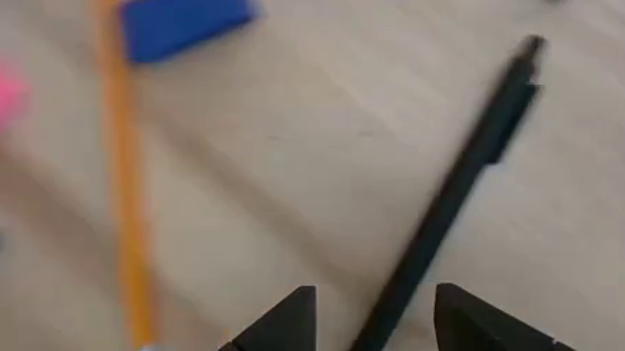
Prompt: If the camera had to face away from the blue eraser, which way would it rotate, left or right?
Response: right

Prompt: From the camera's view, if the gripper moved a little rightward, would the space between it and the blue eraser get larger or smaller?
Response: larger

